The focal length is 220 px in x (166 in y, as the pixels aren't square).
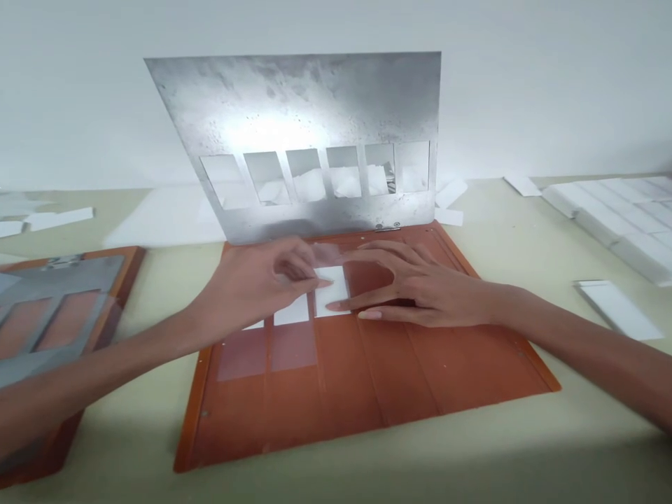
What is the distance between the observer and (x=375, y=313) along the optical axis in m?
0.208

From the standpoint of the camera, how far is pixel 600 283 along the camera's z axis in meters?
0.243

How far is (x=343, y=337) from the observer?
0.718 ft

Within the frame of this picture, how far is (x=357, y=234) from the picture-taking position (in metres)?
0.311

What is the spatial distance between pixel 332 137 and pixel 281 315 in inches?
10.47

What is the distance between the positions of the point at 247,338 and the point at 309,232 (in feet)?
0.579

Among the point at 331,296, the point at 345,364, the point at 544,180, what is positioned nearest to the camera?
the point at 345,364

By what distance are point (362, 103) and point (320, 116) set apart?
0.050 metres

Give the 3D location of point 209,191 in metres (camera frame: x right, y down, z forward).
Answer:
(-0.145, -0.093, 0.267)

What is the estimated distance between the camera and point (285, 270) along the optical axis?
24.8 cm

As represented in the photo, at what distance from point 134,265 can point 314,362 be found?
282mm

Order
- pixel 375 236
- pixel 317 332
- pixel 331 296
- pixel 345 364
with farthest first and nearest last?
pixel 375 236, pixel 331 296, pixel 317 332, pixel 345 364

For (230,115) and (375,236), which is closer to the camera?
(230,115)

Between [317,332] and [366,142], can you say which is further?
[366,142]

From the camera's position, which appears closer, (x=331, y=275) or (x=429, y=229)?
(x=331, y=275)

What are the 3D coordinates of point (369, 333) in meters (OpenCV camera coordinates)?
(0.034, 0.108, 0.220)

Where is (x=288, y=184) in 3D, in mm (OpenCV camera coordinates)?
(-57, -109, 272)

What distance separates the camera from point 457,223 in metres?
0.332

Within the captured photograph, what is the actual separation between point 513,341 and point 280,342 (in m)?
0.229

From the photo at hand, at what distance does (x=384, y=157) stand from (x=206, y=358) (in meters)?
0.383

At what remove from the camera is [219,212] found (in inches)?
11.08

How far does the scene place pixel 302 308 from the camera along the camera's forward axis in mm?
242

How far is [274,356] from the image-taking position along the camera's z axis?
0.213m
